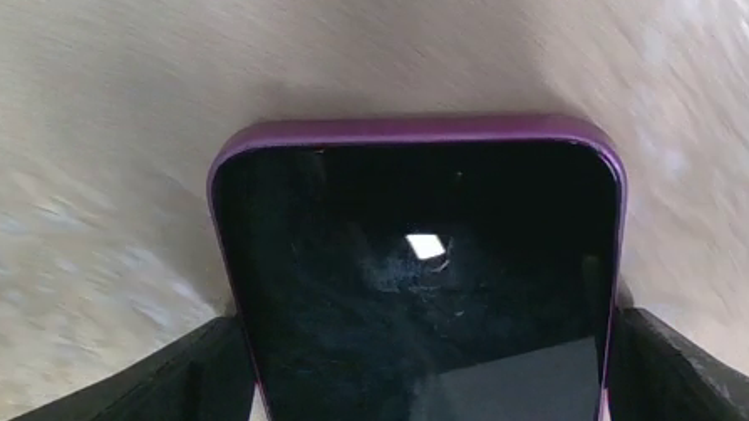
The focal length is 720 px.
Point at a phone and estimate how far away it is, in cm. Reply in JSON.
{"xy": [423, 230], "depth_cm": 12.7}
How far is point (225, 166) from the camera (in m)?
0.119
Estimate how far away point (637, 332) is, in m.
0.127
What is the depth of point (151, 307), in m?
0.147
